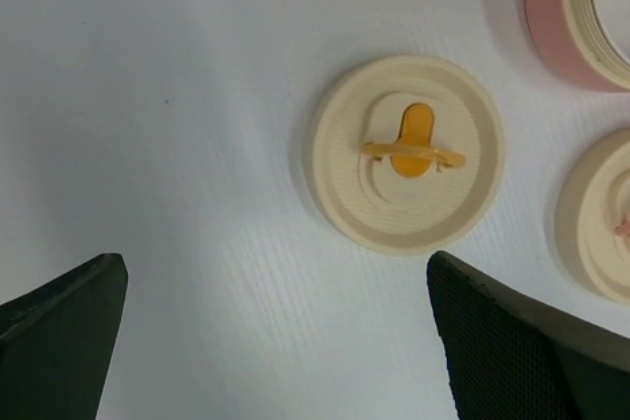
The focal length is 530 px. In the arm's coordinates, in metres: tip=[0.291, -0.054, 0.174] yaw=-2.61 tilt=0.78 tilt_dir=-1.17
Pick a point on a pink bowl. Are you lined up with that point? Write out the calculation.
Pink bowl: pixel (562, 55)
Where the gripper would land if it went straight down: (241, 204)
Offset right in the image ≈ 0.181 m
Offset up in the image ≈ 0.083 m
Image right, in the arm's axes = (cos(yaw), sin(yaw)) = (cos(-2.61), sin(-2.61)) = (-0.862, -0.507)
Image up, in the arm's axes = (-sin(yaw), cos(yaw)) = (0.507, -0.862)
Move = offset right * image right + offset up * image up = 0.181 * (-0.862, -0.507) + 0.083 * (0.507, -0.862) = (-0.114, -0.163) m
New position = tip + move = (0.291, -0.054) + (-0.114, -0.163) = (0.177, -0.217) m
Length of the move = sqrt((-0.114)^2 + (-0.163)^2) = 0.199 m
Lined up (within 0.02 m)? 0.199 >= 0.02, so no
